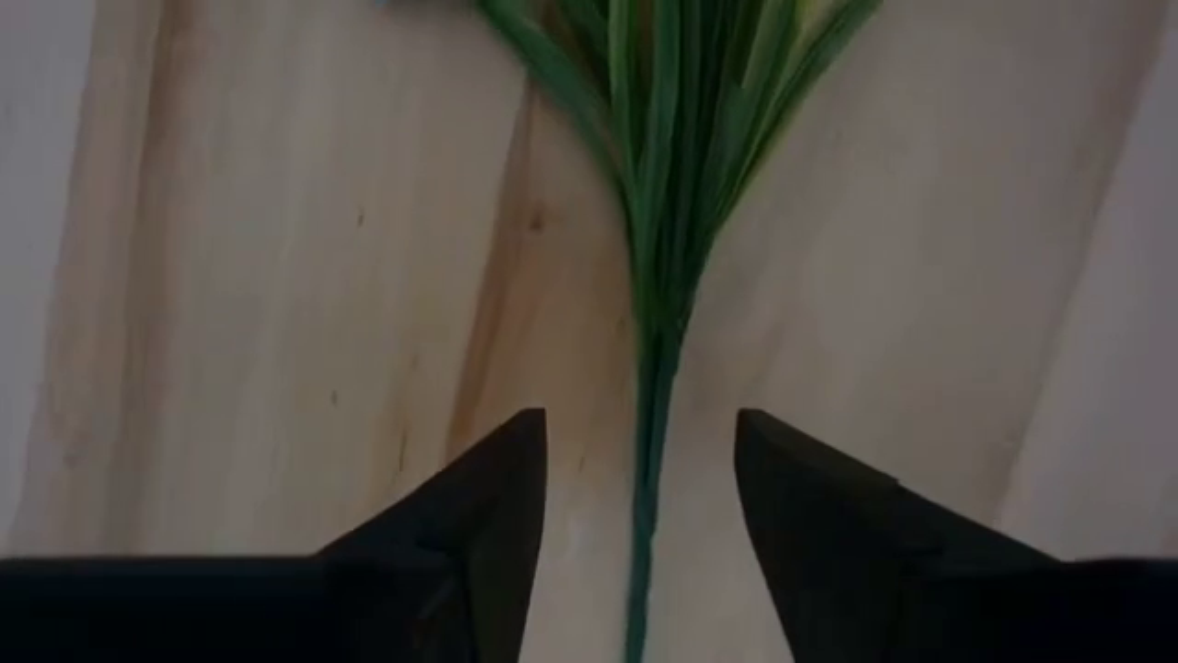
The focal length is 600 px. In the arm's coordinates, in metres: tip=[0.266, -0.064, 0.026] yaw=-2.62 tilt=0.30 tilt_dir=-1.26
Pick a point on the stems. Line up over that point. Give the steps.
Stems: pixel (646, 424)
Going straight down, the gripper lands at: (627, 410)
Gap right in the image ≈ 0.005 m
Gap up in the image ≈ -0.004 m
Image right, in the arm's axes = (cos(yaw), sin(yaw)) = (cos(-2.62), sin(-2.62)) = (-0.867, -0.498)
Image up, in the arm's axes = (-sin(yaw), cos(yaw)) = (0.498, -0.867)
Move = gap right × image right + gap up × image up = 0.005 × (-0.867, -0.498) + (-0.004) × (0.498, -0.867) = (-0.006, 0.001) m
Target = tip + move = (0.266, -0.064) + (-0.006, 0.001) = (0.260, -0.063) m
Length of the move = √((-0.006)² + 0.001²) = 0.006 m
Already lined up (within 0.02 m)? 0.006 < 0.02, so yes
